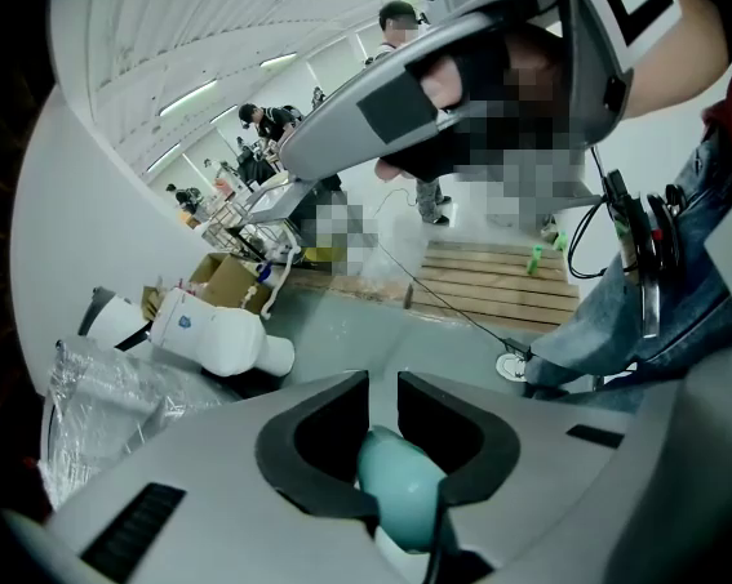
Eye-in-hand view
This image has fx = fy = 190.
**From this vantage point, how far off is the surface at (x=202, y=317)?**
It's 104 centimetres away.

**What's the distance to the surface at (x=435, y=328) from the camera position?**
102 centimetres from the camera.

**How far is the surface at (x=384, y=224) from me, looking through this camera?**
Roughly 208 centimetres.

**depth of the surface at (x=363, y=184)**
I'd estimate 275 centimetres.

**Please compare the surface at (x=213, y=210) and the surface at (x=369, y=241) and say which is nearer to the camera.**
The surface at (x=369, y=241), it seems.

